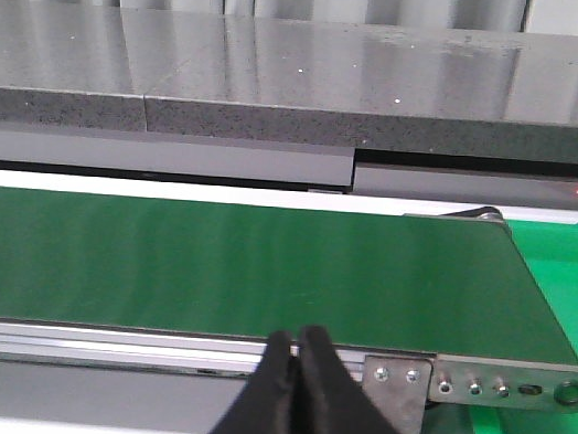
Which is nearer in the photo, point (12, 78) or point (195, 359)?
point (195, 359)

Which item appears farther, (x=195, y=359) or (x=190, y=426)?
(x=190, y=426)

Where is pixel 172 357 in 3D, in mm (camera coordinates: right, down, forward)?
(-61, 73, 284)

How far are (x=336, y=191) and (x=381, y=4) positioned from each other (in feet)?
2.169

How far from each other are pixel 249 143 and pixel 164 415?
1.084ft

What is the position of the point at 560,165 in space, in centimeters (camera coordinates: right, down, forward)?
(29.1, -5.5, 58.4)

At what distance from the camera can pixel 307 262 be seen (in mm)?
346

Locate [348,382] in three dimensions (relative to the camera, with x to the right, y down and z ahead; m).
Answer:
(0.010, 0.027, 0.089)

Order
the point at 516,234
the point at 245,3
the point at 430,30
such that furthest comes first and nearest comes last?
the point at 245,3, the point at 430,30, the point at 516,234

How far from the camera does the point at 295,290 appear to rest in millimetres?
318

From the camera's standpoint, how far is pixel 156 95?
1.873ft

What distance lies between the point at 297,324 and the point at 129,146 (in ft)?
1.246

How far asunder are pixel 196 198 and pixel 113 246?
224 millimetres

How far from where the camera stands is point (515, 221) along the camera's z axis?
493 mm

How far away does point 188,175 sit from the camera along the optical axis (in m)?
0.612

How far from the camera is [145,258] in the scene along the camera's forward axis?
0.343 m

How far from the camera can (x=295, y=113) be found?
560mm

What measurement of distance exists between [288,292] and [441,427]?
12.1 cm

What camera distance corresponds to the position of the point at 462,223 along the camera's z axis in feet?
1.315

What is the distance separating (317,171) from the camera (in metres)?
0.600

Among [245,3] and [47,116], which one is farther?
[245,3]

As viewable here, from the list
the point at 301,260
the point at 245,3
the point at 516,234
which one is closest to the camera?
the point at 301,260
